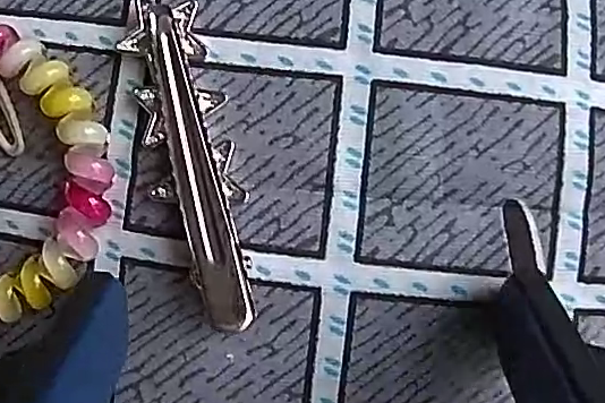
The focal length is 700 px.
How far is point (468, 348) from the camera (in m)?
0.122
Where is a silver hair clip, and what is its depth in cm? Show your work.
Position in the image: (160, 37)
Edge pixels: (155, 1), (228, 329)
Size in the image = sqrt((228 - 155)**2 + (329 - 1)**2) = 336 px
True size ~ 6.2 cm
Distance from the camera = focal length * true size / size in the image = 700 * 6.2 / 336 = 12.9 cm
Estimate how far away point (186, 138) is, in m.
0.124
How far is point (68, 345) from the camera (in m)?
0.088
